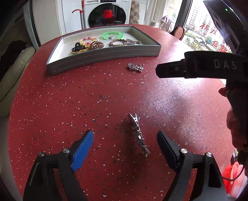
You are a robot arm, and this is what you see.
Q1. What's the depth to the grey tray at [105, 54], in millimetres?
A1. approx. 184 mm

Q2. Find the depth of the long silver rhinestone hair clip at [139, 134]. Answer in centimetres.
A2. approx. 11.9 cm

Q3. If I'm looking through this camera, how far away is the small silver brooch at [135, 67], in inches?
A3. approx. 7.4 in

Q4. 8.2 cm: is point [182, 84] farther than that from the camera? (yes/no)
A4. yes

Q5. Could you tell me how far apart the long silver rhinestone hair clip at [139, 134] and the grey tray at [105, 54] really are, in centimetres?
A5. approx. 17.3 cm

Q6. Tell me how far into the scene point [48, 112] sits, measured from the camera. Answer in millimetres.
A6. approx. 129 mm

